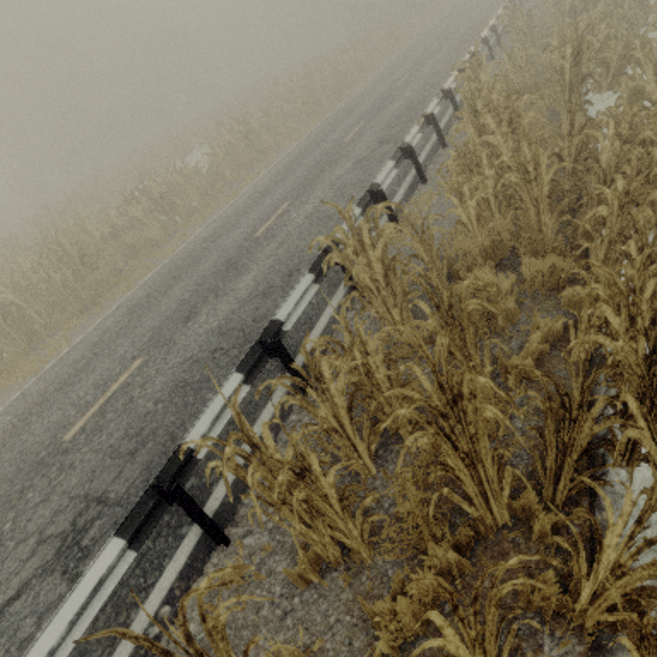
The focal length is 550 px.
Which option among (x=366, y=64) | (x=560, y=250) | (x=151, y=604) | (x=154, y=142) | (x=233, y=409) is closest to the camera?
(x=233, y=409)

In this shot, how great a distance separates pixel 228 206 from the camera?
682 inches

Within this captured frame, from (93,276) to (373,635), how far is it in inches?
547

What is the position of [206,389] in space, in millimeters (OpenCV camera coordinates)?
(-1633, 788, 8092)

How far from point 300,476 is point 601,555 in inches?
84.1

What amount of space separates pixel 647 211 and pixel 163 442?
6.42 meters

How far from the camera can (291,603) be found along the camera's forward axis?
4.85 m

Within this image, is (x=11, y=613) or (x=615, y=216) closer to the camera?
(x=615, y=216)

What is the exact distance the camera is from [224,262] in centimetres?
1230

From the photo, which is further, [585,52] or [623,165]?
[585,52]

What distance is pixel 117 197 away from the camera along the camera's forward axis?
96.8 feet

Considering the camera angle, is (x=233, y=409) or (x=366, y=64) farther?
(x=366, y=64)

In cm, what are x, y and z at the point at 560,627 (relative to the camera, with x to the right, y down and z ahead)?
(156, 197, 367)

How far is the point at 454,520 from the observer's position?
459 cm

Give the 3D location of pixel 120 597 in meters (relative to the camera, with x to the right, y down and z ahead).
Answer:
(-1.86, 2.45, 5.70)

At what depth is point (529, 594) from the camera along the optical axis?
3.70 m

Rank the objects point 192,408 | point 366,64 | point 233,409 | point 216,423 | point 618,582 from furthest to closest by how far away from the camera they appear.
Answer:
point 366,64
point 192,408
point 216,423
point 233,409
point 618,582

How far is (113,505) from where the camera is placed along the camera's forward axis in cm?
691

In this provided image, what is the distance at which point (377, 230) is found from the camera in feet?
21.1

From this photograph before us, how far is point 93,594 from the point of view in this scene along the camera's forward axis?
4926 millimetres
